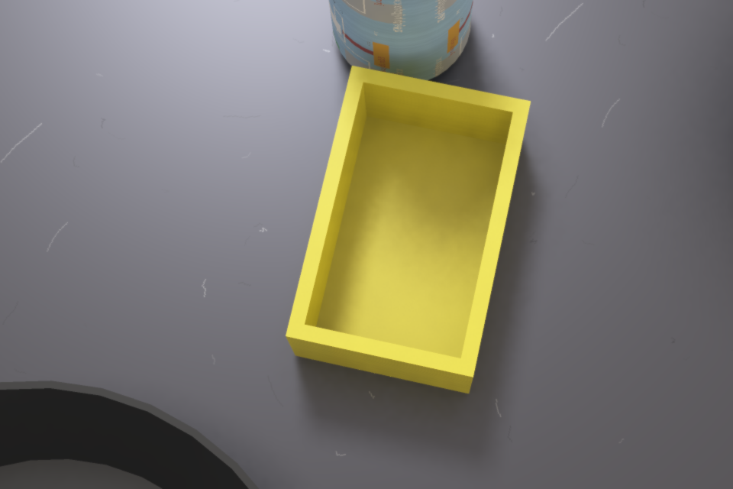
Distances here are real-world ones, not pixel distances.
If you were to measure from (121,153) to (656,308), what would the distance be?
0.809 ft

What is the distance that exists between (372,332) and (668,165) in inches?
5.96

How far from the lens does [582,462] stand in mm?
568

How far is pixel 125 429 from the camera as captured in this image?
1.795 ft

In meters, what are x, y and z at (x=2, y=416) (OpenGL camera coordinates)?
(-0.148, -0.070, -0.550)

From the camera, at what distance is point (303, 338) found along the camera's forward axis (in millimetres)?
540

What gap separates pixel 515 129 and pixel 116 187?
0.594 feet

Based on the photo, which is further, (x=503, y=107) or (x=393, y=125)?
(x=393, y=125)

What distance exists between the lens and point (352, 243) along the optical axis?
59.2cm

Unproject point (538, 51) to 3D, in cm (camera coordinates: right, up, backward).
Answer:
(7.8, 8.8, -61.5)

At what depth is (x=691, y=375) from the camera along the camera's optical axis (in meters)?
0.57

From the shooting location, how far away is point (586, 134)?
60.4cm

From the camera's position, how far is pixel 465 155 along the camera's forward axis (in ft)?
1.97

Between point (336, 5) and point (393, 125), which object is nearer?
point (336, 5)

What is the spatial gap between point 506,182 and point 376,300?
7.9 cm

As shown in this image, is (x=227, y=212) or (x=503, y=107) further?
(x=227, y=212)

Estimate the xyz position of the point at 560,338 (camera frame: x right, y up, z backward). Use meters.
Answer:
(0.083, -0.041, -0.581)

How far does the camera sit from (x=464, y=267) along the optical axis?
588 mm

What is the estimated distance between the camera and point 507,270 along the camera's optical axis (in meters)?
0.59

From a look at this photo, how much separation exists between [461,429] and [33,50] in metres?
0.26
